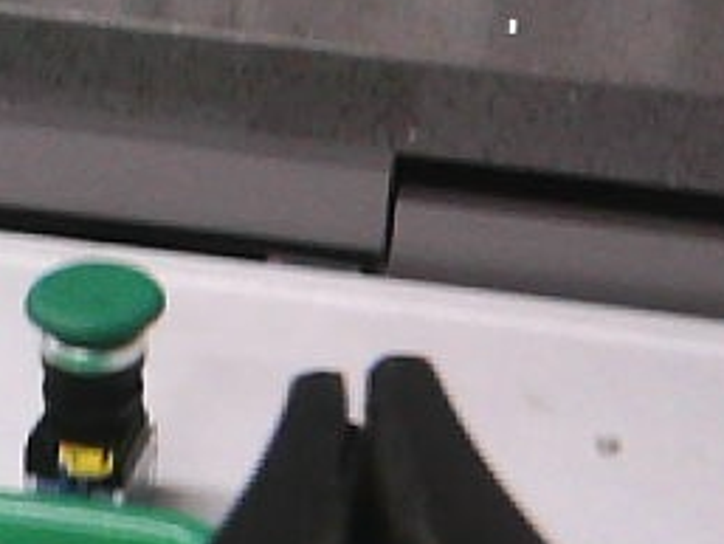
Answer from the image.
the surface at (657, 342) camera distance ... 540 millimeters
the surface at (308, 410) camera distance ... 106 millimeters
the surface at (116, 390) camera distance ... 393 millimeters
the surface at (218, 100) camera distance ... 529 millimeters
